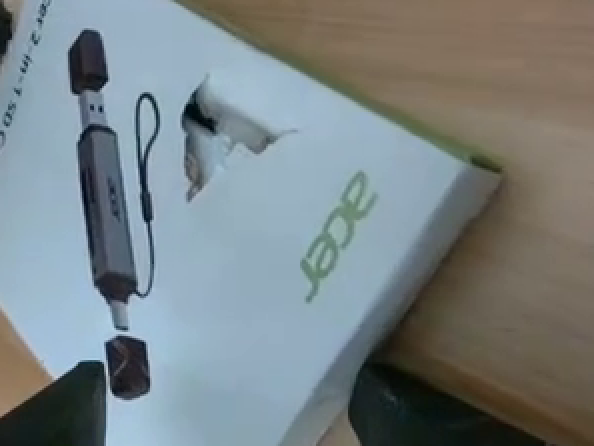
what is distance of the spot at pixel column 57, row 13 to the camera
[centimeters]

Roughly 14.1 cm from the viewpoint.

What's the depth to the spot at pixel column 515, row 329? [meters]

0.095 m, roughly.

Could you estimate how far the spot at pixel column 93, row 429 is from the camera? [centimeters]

The camera is 8.6 cm from the spot at pixel column 93, row 429.

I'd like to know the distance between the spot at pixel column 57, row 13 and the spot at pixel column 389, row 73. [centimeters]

The distance is about 7.8 cm.

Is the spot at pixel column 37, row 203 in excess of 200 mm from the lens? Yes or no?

No

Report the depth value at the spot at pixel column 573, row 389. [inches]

It's about 3.6 in away.

